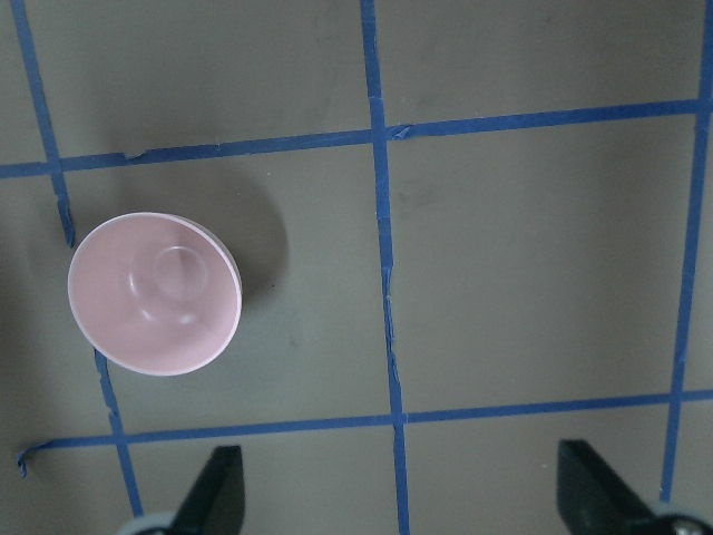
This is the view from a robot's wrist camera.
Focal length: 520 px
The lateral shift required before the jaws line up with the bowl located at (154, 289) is 17.8 centimetres left.
